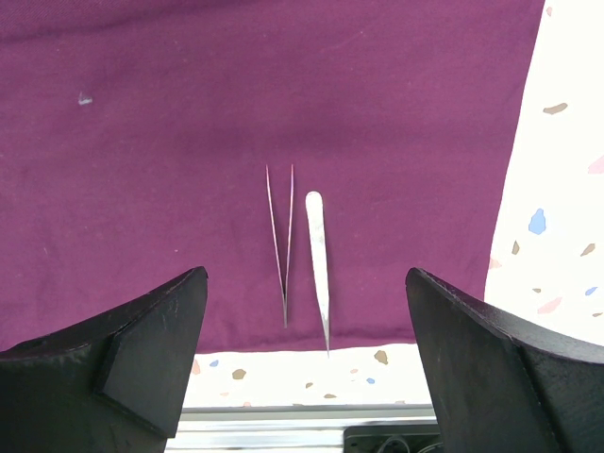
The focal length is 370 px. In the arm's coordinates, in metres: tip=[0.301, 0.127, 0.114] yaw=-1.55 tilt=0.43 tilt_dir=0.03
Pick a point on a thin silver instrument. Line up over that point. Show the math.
Thin silver instrument: pixel (313, 198)
Where the gripper would land: (308, 191)
Offset right in the picture ≈ 0.004 m
Offset up in the picture ≈ -0.005 m
Picture right, in the arm's axes = (cos(yaw), sin(yaw)) = (cos(-1.55), sin(-1.55)) = (0.021, -1.000)
Picture up, in the arm's axes = (-sin(yaw), cos(yaw)) = (1.000, 0.021)
Move = offset right · picture right + offset up · picture up = 0.004 · (0.021, -1.000) + (-0.005) · (1.000, 0.021) = (-0.005, -0.004) m
Target = tip + move = (0.301, 0.127) + (-0.005, -0.004) = (0.296, 0.123) m
Distance to move = √((-0.005)² + (-0.004)²) = 0.006 m
Lined up before moving (within 0.02 m)? 0.006 < 0.02, so yes
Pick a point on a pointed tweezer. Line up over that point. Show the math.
Pointed tweezer: pixel (284, 280)
Where the gripper would land: (308, 191)
Offset right in the picture ≈ -0.017 m
Offset up in the picture ≈ -0.071 m
Picture right, in the arm's axes = (cos(yaw), sin(yaw)) = (cos(-1.55), sin(-1.55)) = (0.021, -1.000)
Picture up, in the arm's axes = (-sin(yaw), cos(yaw)) = (1.000, 0.021)
Move = offset right · picture right + offset up · picture up = -0.017 · (0.021, -1.000) + (-0.071) · (1.000, 0.021) = (-0.071, 0.016) m
Target = tip + move = (0.301, 0.127) + (-0.071, 0.016) = (0.230, 0.143) m
Distance to move = √((-0.071)² + 0.016²) = 0.073 m
Lined up before moving (within 0.02 m)? 0.073 ≥ 0.02, so no
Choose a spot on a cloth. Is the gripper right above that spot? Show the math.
Cloth: pixel (147, 110)
Where the gripper would land: (308, 191)
Offset right in the picture ≈ -0.094 m
Offset up in the picture ≈ 0.051 m
Picture right, in the arm's axes = (cos(yaw), sin(yaw)) = (cos(-1.55), sin(-1.55)) = (0.021, -1.000)
Picture up, in the arm's axes = (-sin(yaw), cos(yaw)) = (1.000, 0.021)
Move = offset right · picture right + offset up · picture up = -0.094 · (0.021, -1.000) + 0.051 · (1.000, 0.021) = (0.049, 0.095) m
Target = tip + move = (0.301, 0.127) + (0.049, 0.095) = (0.350, 0.222) m
Distance to move = √(0.049² + 0.095²) = 0.107 m
Lined up (within 0.02 m)? 0.107 ≥ 0.02, so no
